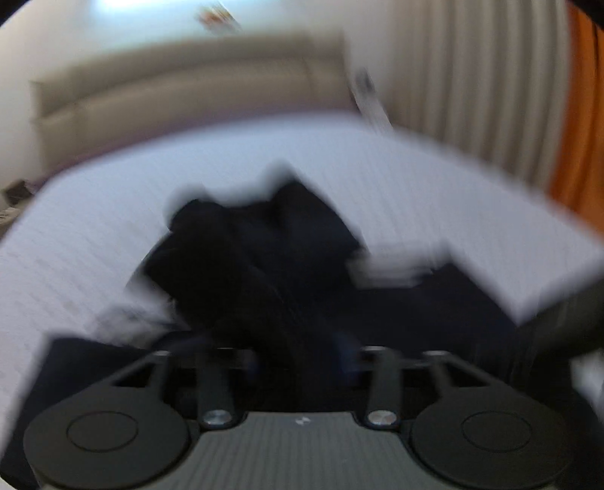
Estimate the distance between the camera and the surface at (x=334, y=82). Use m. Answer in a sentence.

It's about 1.48m away.

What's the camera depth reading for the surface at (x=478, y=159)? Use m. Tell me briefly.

1.36m.

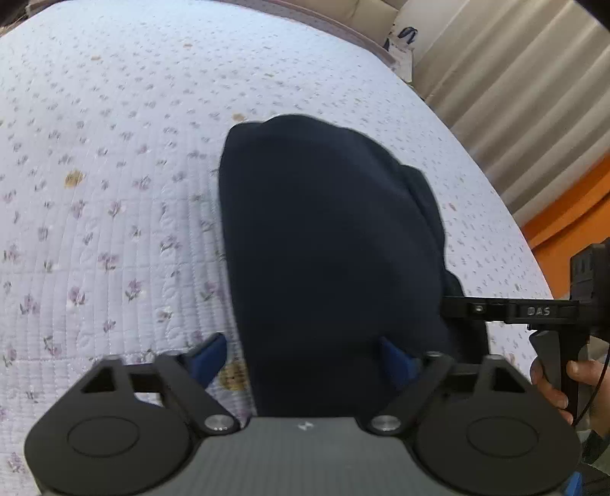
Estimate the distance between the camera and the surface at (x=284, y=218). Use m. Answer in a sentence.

It's about 0.18m away.

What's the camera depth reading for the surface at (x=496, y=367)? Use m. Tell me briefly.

0.08m.

